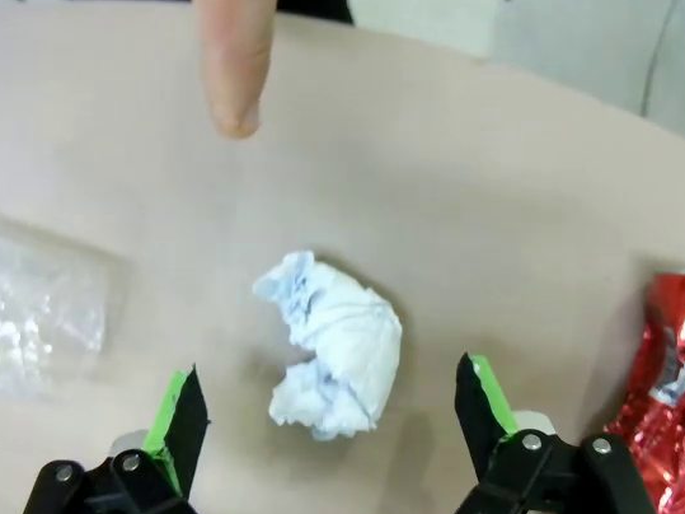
**Question:** Work out how far point (656, 146) is from the camera's viewpoint. Use centimeters. Round it.
**Answer:** 17

**Question:** What's the camera depth reading for point (210, 321) (centimeters)? Round it.
**Answer:** 18

**Question:** Estimate the true distance between point (660, 55) and point (205, 136). Use centimeters. Round it.
**Answer:** 131

**Question:** camera to point (29, 188) distance pls
Use centimeters. Round it.
**Answer:** 19

**Question:** Which object has the greater depth, point (205, 136) or point (660, 55)?
**Answer:** point (660, 55)

**Question:** Estimate how far from the lens point (160, 188) is. Use centimeters. Round it.
**Answer:** 18

